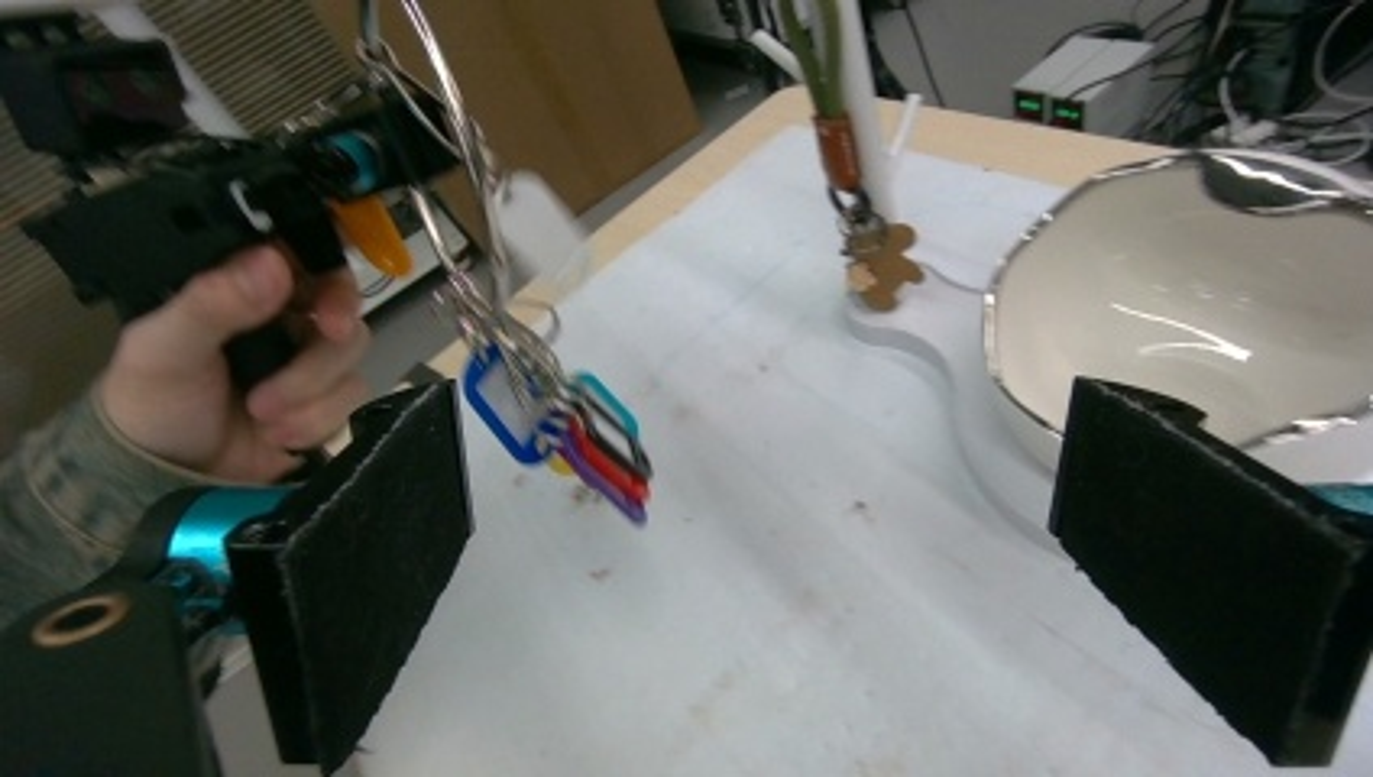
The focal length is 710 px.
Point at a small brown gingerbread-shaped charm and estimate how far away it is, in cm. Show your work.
Position in the image: (885, 267)
Edge pixels: (858, 294), (915, 237)
Span in the image = √((915 − 858)² + (294 − 237)²) = 81 px
True span ≈ 4.3 cm
Distance = focal length × true span / span in the image = 710 × 4.3 / 81 = 37.7 cm
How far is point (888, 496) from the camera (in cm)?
33.3
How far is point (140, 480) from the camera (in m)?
0.242
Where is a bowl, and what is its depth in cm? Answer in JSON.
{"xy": [1183, 283], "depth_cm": 28.6}
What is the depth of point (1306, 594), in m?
0.060
